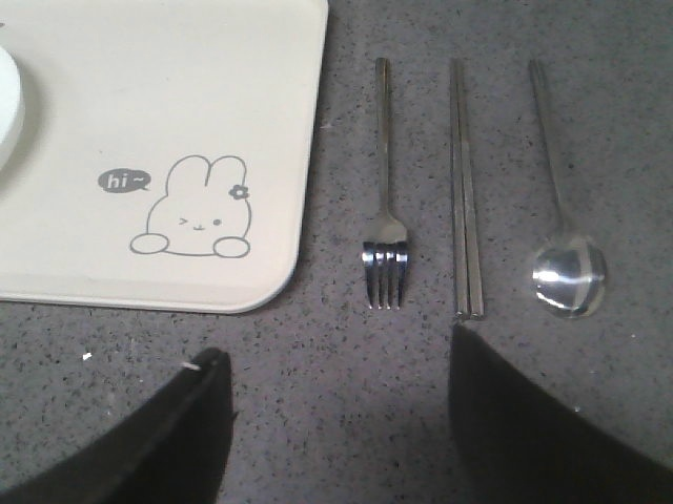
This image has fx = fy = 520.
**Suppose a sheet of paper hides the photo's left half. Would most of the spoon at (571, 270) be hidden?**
No.

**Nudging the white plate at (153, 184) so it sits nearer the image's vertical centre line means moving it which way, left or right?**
Right.

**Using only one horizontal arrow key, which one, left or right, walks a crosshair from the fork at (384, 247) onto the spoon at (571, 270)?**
Right.

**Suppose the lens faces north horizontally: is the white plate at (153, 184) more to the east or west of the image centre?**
West.

